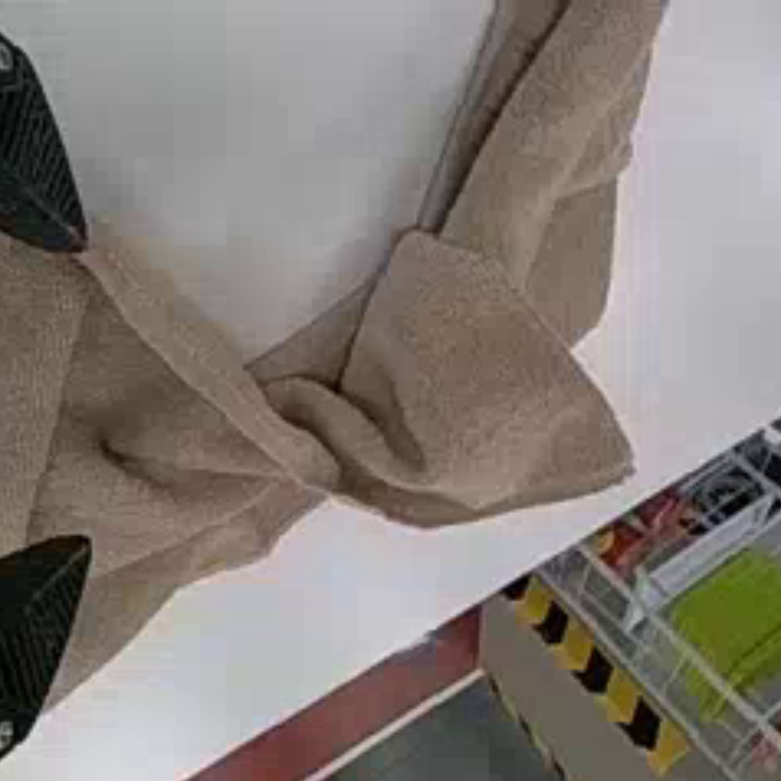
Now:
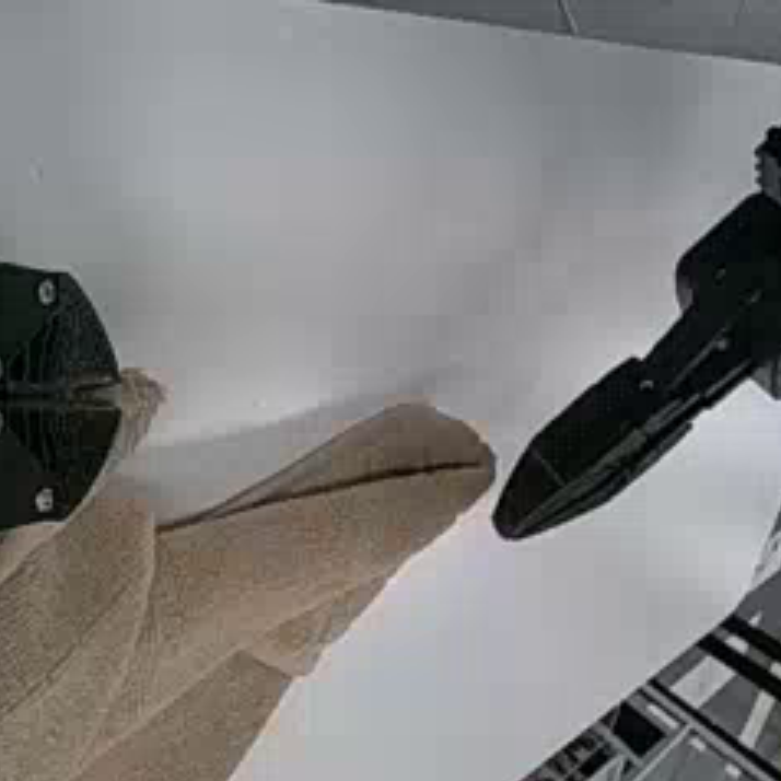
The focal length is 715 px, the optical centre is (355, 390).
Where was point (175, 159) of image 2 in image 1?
out of view
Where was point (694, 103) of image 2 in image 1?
out of view
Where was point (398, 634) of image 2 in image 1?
[639, 301]
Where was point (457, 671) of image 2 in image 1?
[679, 344]
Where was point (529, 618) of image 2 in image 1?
[745, 302]
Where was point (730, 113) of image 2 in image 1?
out of view
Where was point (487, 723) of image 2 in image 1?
[694, 400]
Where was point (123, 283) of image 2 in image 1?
out of view
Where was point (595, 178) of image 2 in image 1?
out of view
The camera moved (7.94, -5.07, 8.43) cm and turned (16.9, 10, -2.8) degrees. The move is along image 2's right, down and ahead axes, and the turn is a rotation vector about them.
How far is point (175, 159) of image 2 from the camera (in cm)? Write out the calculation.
In image 1: out of view, so can't triangulate
Depth ~ 22.9 cm
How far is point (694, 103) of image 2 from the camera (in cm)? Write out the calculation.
In image 1: out of view, so can't triangulate
Depth ~ 40.0 cm
